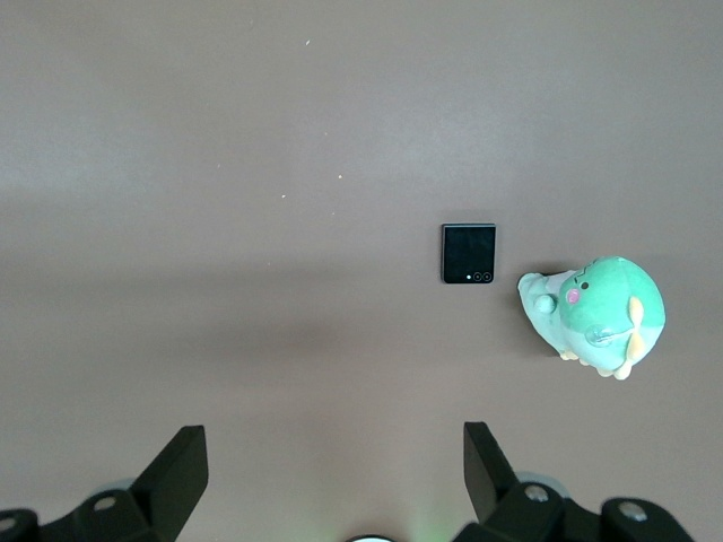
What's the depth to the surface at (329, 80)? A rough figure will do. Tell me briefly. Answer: Roughly 58 cm from the viewpoint.
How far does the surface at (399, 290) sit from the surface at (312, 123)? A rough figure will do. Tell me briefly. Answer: ~26 cm
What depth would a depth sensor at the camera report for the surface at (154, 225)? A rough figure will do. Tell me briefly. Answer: Maybe 62 cm.
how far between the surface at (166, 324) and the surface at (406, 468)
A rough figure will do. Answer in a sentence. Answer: My estimate is 42 cm.
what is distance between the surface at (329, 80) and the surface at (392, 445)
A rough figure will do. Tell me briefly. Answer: roughly 54 cm
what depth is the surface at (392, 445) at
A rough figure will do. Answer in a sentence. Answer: It's 67 cm away.
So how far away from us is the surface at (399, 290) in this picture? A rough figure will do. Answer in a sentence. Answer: The surface at (399, 290) sits about 63 cm away.
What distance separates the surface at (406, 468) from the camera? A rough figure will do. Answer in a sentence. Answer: It's roughly 68 cm from the lens.
